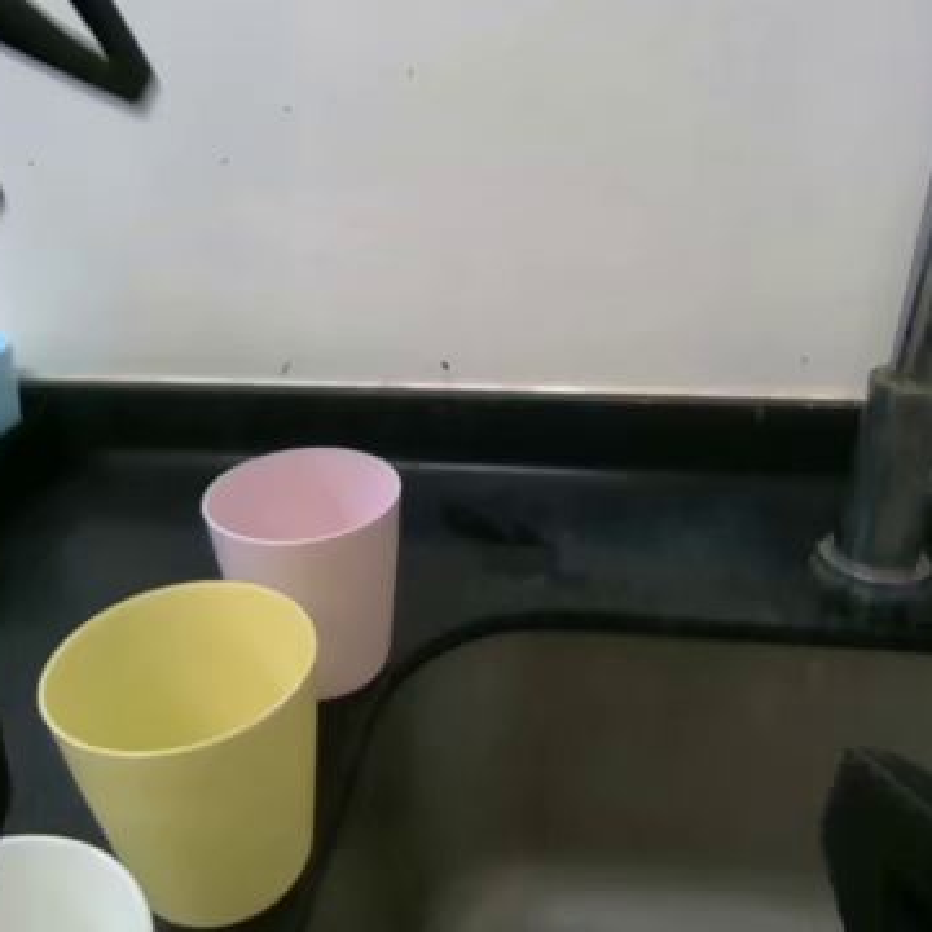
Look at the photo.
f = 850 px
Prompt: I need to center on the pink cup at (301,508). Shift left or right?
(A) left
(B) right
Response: A

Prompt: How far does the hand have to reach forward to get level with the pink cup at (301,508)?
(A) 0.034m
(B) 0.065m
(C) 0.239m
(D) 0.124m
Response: C

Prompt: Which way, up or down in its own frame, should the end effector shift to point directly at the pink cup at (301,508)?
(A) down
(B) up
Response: A

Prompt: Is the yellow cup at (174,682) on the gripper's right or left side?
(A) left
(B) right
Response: A

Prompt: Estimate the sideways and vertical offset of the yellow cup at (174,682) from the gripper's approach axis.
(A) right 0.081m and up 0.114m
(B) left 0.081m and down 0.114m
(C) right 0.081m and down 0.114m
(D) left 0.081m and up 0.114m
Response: B

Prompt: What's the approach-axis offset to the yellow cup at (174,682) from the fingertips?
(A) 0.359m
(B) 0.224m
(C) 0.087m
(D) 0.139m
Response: D

